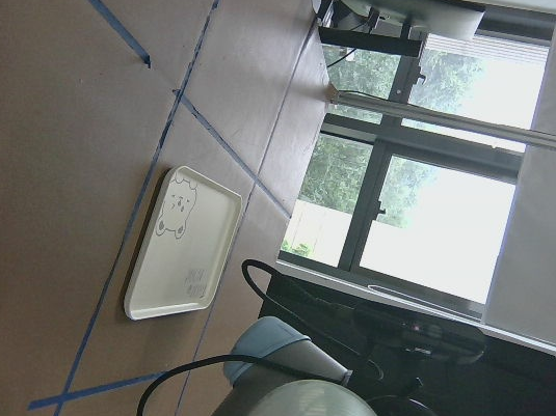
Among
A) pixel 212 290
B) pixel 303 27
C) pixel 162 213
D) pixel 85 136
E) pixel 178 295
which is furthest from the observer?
pixel 303 27

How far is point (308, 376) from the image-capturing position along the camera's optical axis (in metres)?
0.441

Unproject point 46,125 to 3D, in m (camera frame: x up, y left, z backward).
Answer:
(0.074, 0.206, -0.428)

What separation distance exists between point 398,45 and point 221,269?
0.708 metres

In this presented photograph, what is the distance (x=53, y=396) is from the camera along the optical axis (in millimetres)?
543

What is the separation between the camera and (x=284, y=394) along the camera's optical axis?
253mm

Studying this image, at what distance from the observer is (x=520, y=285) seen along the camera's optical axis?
2.264 metres

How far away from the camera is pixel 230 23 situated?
2.330 ft

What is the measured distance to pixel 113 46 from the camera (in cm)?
48.3

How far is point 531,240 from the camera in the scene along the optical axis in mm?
2284

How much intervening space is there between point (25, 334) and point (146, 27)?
0.341 metres

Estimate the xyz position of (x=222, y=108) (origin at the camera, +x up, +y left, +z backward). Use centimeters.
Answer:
(15.8, 8.7, -76.5)

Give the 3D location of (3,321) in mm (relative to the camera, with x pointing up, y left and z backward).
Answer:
(-104, 252, -441)

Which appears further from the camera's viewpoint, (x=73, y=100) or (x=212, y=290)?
(x=212, y=290)

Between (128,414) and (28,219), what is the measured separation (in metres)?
0.430

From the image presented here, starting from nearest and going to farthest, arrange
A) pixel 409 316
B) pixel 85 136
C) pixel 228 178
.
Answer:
pixel 409 316 < pixel 85 136 < pixel 228 178

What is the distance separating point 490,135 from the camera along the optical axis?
131.7 centimetres

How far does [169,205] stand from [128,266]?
10.5cm

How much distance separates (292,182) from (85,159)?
2.771ft

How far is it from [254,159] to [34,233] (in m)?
0.560

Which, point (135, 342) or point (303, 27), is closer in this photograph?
point (135, 342)

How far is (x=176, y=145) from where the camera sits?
0.657 m
